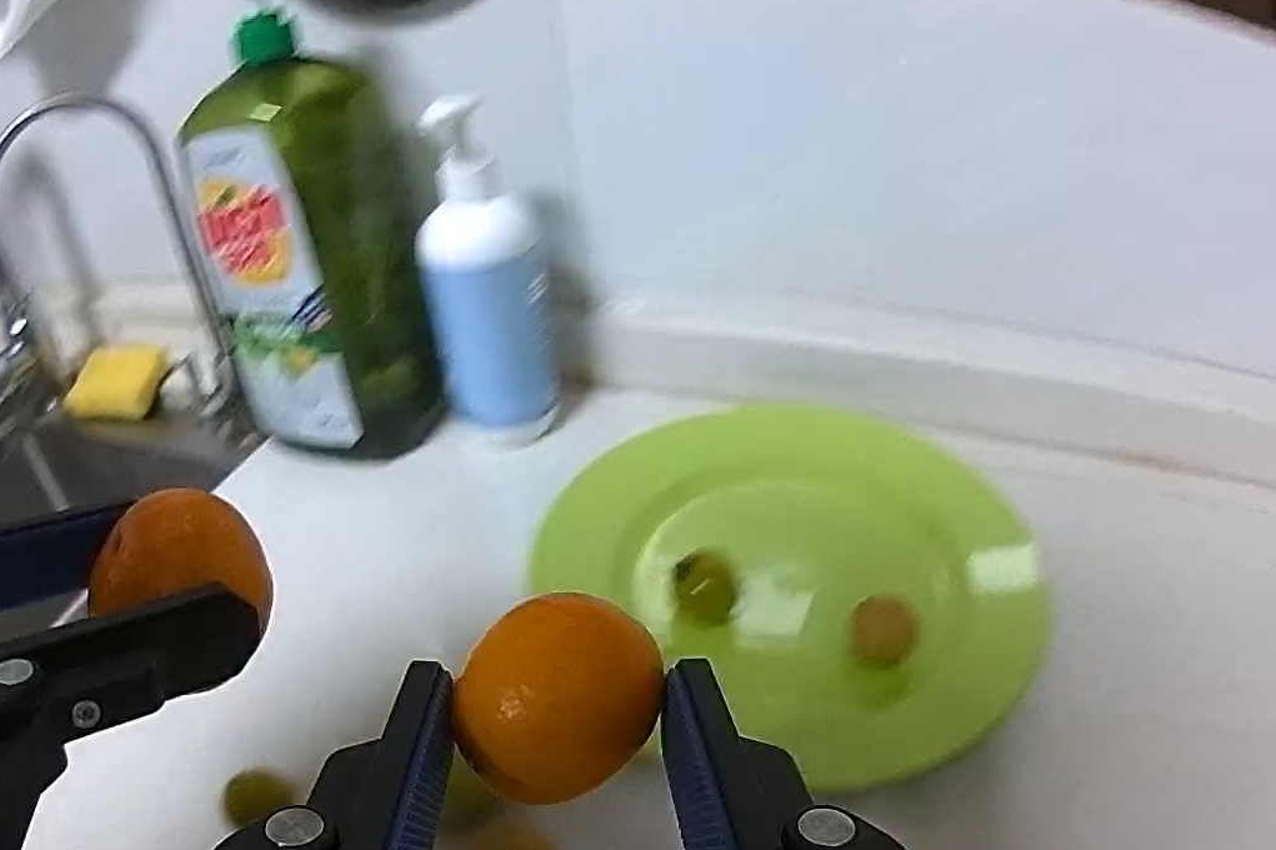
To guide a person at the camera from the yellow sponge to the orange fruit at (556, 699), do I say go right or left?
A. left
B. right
B
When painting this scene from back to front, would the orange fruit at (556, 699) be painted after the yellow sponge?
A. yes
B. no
A
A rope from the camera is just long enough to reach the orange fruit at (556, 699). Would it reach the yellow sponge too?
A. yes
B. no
B
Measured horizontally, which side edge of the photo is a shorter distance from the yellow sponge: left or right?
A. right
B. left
B
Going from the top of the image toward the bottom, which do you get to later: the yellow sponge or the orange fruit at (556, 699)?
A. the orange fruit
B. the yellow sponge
A
